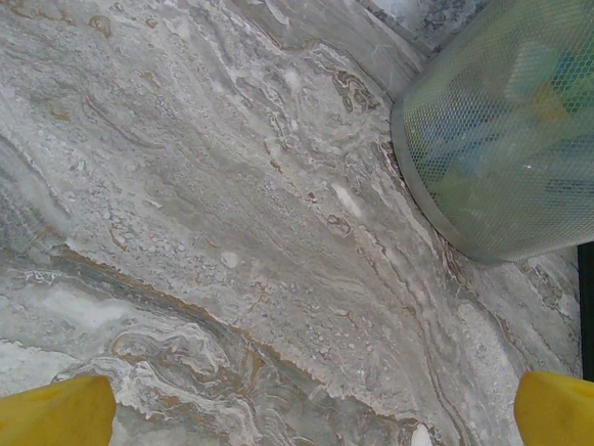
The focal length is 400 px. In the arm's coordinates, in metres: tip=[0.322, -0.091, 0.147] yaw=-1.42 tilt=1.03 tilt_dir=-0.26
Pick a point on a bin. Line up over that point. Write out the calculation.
Bin: pixel (527, 123)
Where the gripper would land: (160, 419)
Offset right in the picture ≈ 0.182 m
Offset up in the picture ≈ 0.185 m
Picture right, in the arm's axes = (cos(yaw), sin(yaw)) = (cos(-1.42), sin(-1.42)) = (0.150, -0.989)
Picture up, in the arm's axes = (-sin(yaw), cos(yaw)) = (0.989, 0.150)
Move = offset right × picture right + offset up × picture up = 0.182 × (0.150, -0.989) + 0.185 × (0.989, 0.150) = (0.210, -0.152) m
Target = tip + move = (0.322, -0.091) + (0.210, -0.152) = (0.532, -0.243) m
Length of the move = √(0.210² + (-0.152)²) = 0.259 m
Lined up already (within 0.02 m)? 0.259 ≥ 0.02, so no
